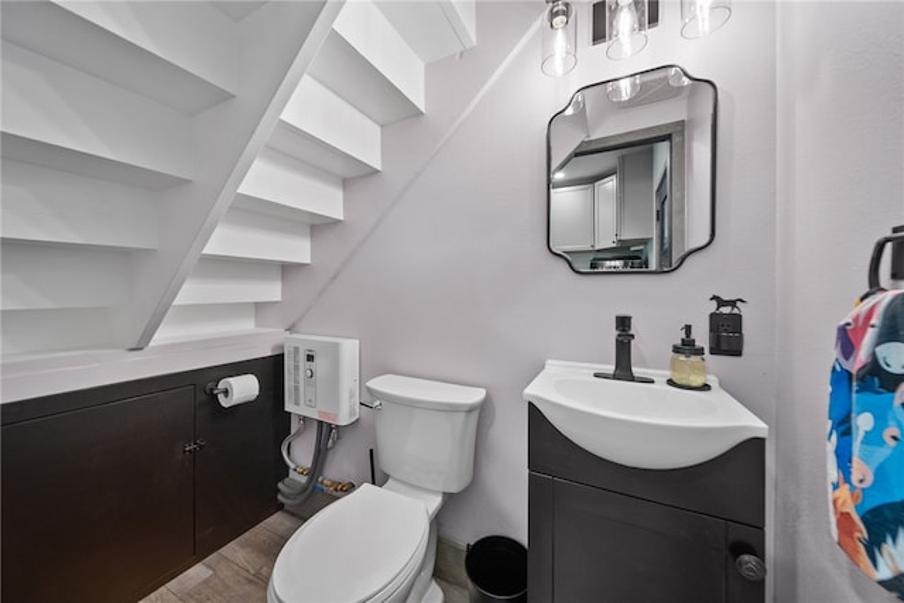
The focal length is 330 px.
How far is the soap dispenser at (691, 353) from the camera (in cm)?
95.7
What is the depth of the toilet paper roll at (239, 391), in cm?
151.1
